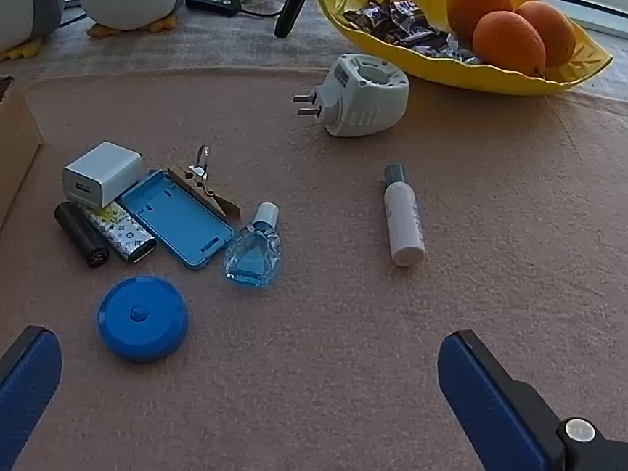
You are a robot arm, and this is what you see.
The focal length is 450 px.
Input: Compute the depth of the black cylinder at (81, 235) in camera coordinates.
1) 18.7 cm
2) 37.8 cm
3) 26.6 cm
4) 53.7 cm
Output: 3
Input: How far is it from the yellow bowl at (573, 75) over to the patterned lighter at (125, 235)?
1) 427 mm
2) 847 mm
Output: 1
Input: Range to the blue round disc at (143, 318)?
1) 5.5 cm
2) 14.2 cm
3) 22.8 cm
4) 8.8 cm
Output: 3
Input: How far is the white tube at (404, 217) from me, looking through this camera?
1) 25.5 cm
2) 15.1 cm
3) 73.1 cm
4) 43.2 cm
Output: 1
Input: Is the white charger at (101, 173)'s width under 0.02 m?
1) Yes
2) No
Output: 2
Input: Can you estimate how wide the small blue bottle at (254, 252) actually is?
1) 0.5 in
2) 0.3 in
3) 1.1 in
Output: 3
